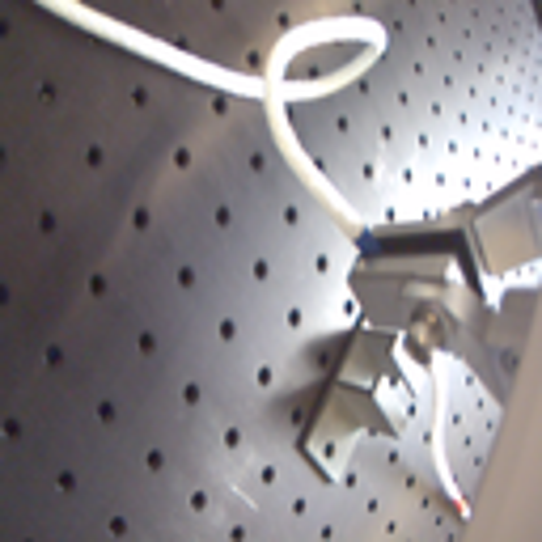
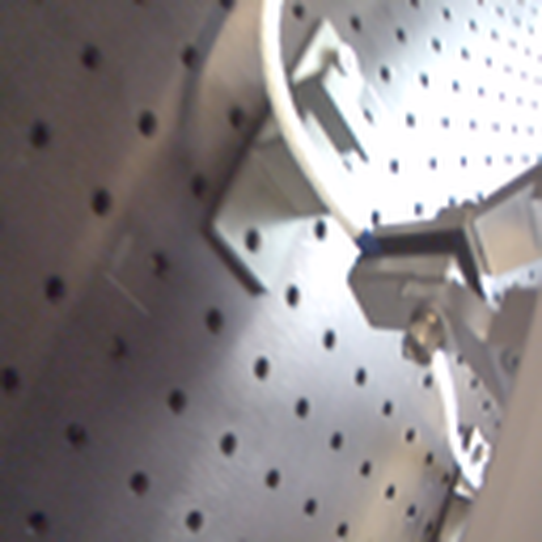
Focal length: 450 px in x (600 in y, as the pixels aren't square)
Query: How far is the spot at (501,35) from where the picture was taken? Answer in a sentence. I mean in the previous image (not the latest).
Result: It's about 12.7 inches away.
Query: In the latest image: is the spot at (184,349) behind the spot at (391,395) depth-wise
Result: No
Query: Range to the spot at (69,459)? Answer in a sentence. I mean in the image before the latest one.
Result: I'd say 5.5 inches.
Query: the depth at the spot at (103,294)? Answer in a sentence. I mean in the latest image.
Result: Its depth is about 5.0 inches.
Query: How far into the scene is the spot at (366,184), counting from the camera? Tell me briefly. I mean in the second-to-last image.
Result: Somewhere near 8.8 inches.
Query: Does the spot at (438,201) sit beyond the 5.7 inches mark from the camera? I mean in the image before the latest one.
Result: Yes
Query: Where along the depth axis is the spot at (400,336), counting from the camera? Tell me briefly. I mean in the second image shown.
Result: 8.3 inches.
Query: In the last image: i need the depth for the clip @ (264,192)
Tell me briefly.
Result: Somewhere near 6.2 inches.
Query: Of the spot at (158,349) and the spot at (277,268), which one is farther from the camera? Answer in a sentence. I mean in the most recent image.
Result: The spot at (277,268) is farther.
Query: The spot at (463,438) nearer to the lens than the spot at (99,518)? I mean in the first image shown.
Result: No
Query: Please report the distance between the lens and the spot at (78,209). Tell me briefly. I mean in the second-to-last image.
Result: 5.6 inches.
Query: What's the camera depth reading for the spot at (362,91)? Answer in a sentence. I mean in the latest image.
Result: The depth is 7.5 inches.
